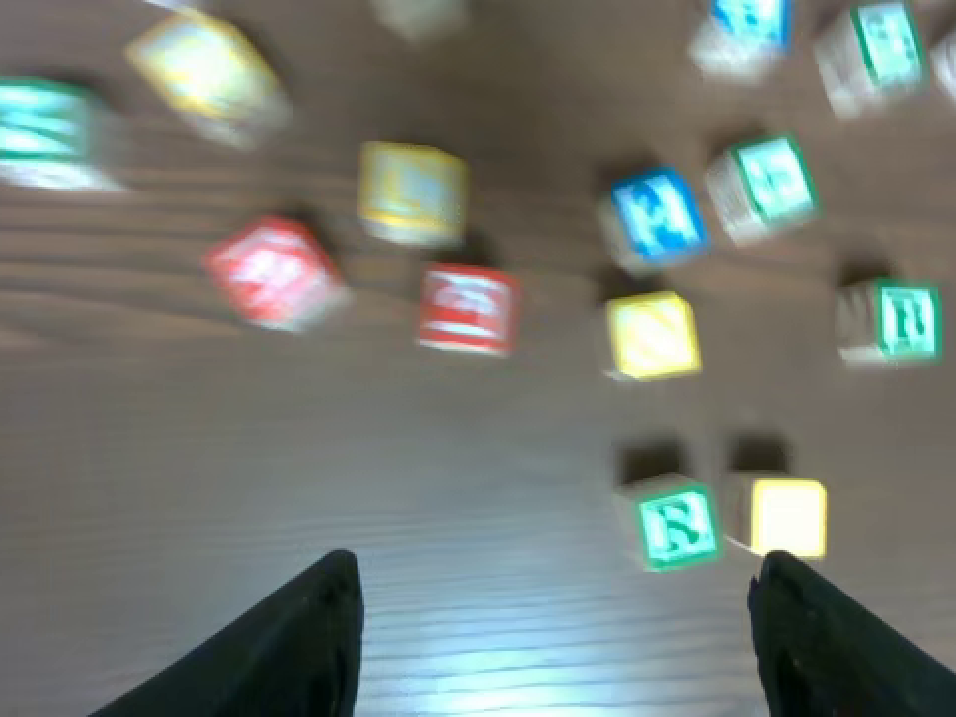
- Which direction, right or left, gets the red block seen at (471, 295) over to the yellow block seen at (789, 498)?
- right
- Tell me the move, in the camera's own directions (left/right, up/down, forward/back), that brings the yellow cube seen at (652, 317) to where the yellow block seen at (789, 498) is.
- right by 5.7 cm; down by 7.3 cm; forward by 0.4 cm
- Vertical direction only, in the image: which way is the yellow block seen at (789, 498) from the red block seen at (471, 295), up or down?
- down
